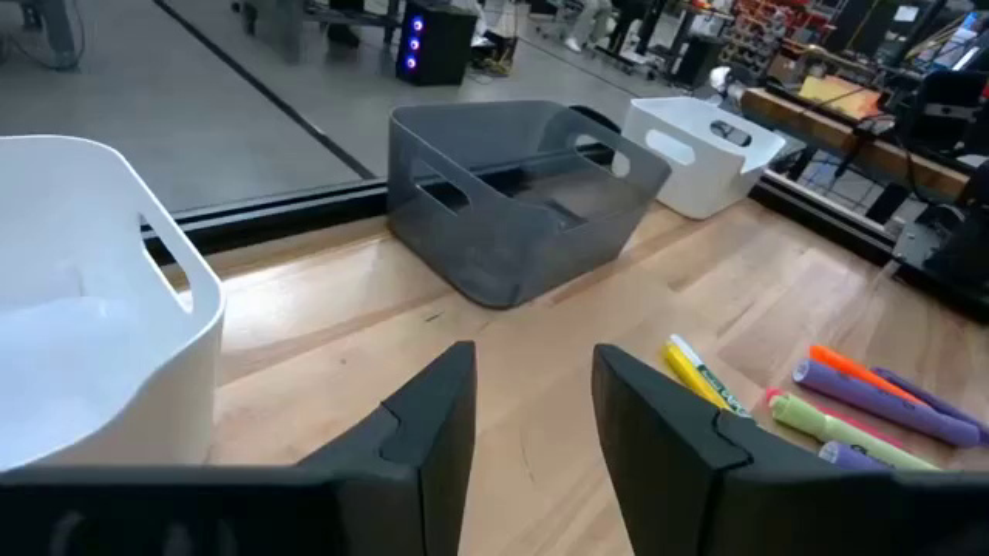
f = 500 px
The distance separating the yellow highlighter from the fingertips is 242 mm.
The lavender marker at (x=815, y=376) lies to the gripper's right.
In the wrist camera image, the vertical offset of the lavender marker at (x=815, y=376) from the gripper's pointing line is 121 mm down.
